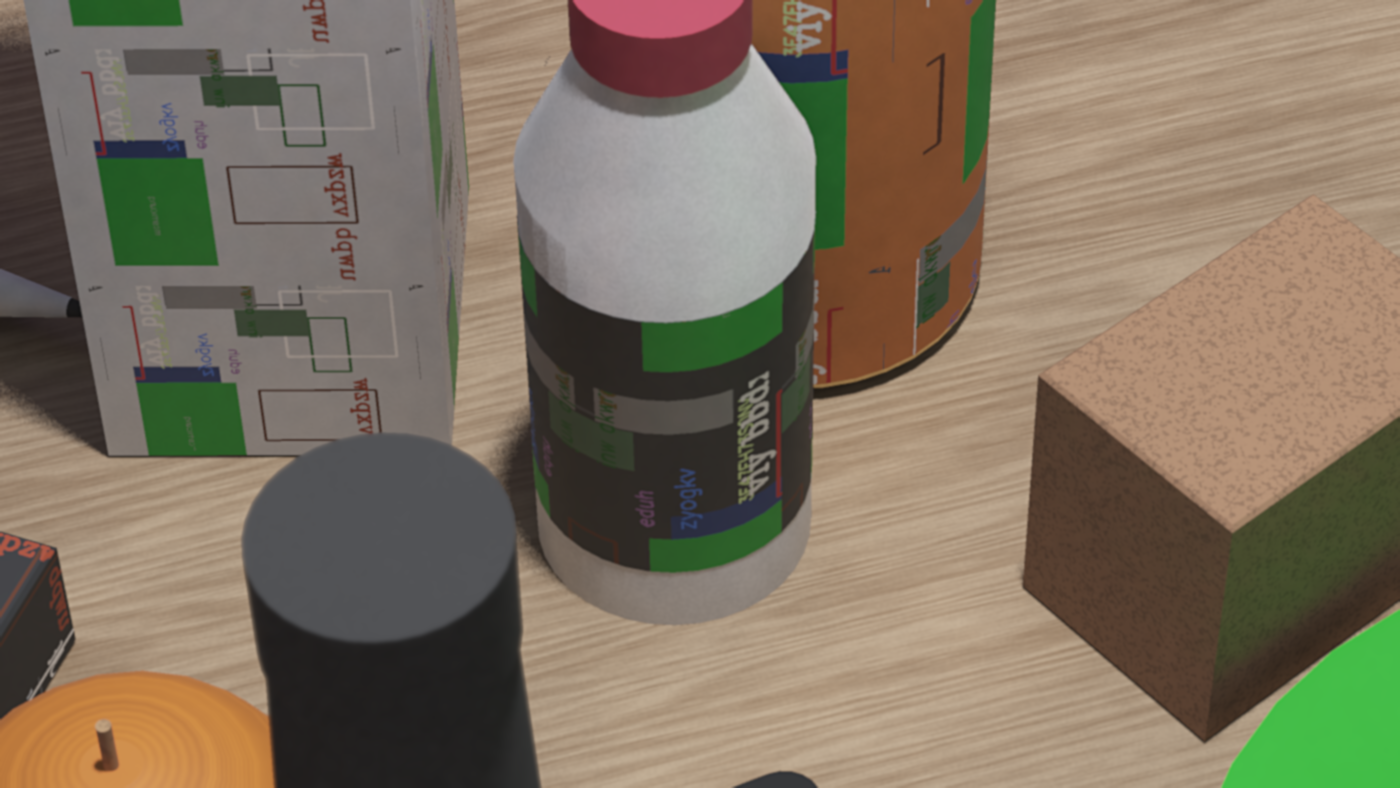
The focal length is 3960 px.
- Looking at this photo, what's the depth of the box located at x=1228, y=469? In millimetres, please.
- The distance from the camera to the box located at x=1228, y=469 comes out to 666 millimeters.
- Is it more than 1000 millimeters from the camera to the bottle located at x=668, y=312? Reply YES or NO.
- NO
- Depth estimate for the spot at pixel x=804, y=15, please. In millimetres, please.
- Relative to the camera, the spot at pixel x=804, y=15 sits at a depth of 683 millimeters.
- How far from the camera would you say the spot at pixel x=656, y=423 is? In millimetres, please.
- The depth of the spot at pixel x=656, y=423 is 679 millimeters.
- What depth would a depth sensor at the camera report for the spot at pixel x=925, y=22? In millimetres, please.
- The image puts the spot at pixel x=925, y=22 at a depth of 694 millimeters.
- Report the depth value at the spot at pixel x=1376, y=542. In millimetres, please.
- The camera is separated from the spot at pixel x=1376, y=542 by 699 millimeters.
